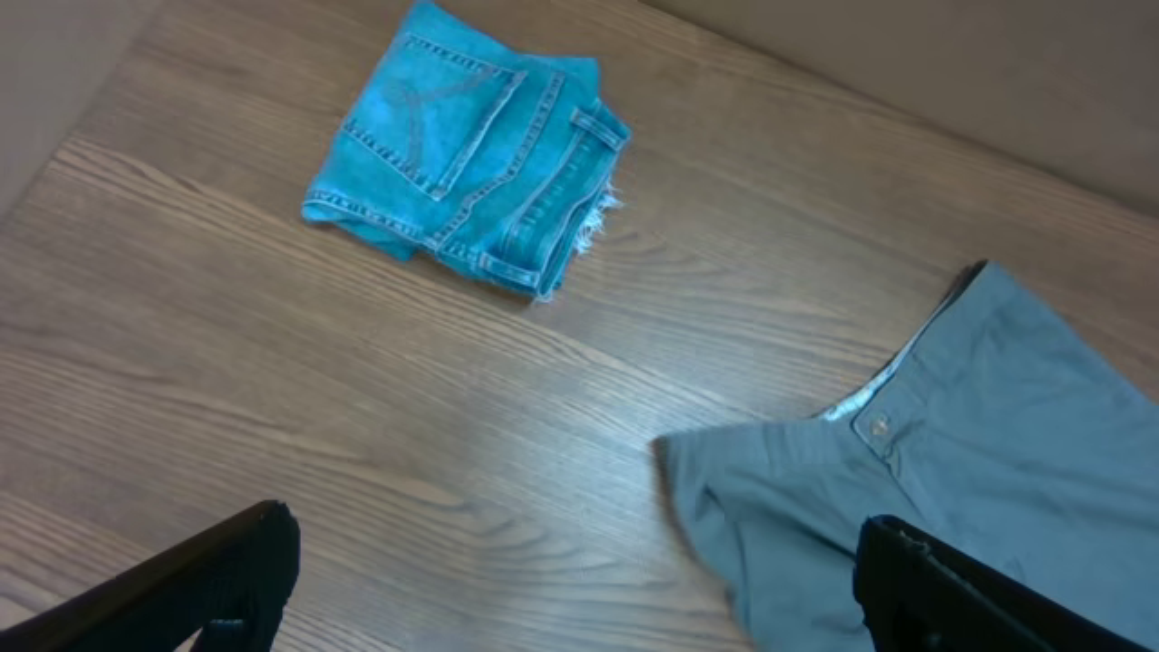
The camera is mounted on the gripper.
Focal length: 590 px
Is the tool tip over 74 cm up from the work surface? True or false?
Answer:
false
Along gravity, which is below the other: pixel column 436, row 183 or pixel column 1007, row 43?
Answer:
pixel column 436, row 183
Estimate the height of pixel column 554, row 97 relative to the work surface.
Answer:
7.1 cm
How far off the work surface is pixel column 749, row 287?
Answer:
0.0 cm
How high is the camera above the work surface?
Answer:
51.4 cm
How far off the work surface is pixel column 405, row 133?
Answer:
5.3 cm
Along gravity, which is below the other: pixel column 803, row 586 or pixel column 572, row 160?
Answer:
pixel column 803, row 586
